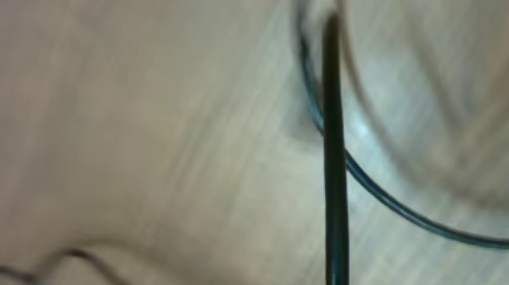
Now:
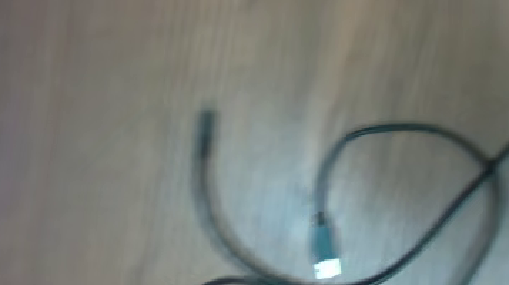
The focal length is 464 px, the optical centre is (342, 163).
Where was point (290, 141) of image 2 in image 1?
[486, 8]
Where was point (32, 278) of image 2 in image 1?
[63, 76]
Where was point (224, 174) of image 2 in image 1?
[366, 24]
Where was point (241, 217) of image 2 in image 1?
[368, 96]
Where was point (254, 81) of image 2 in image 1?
out of view
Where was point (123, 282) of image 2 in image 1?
[176, 126]
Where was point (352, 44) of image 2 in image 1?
out of view
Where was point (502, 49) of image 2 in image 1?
out of view
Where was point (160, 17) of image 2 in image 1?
out of view
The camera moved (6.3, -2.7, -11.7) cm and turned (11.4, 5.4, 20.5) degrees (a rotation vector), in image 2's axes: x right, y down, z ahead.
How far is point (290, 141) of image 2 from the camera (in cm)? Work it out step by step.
Same point in image 1: (486, 8)
Lens distortion: small
Without the rotation = (486, 8) rotated by (-11.4, -5.4, -20.5) degrees = (391, 76)
Shift in x = 391 − 290 = 101 px
Pixels from centre = 391 − 342 = 49 px
Depth = (focal length × move right − pixels from centre × move ahead) / shift = (464 × 6.3 − 49 × (-11.7)) / 101 = (2923.2 − (-573.3)) / 101 = 3496.5 / 101 = 34.6 cm
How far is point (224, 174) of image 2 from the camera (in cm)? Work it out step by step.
Same point in image 1: (366, 24)
Lens distortion: small
Without the rotation = (366, 24) rotated by (-11.4, -5.4, -20.5) degrees = (290, 126)
Shift in x = 290 − 224 = 66 px
Pixels from centre = 290 − 342 = -52 px
Depth = (focal length × move right − pixels from centre × move ahead) / shift = (464 × 6.3 − (-52) × (-11.7)) / 66 = (2923.2 − 608.4) / 66 = 2314.8 / 66 = 35.1 cm
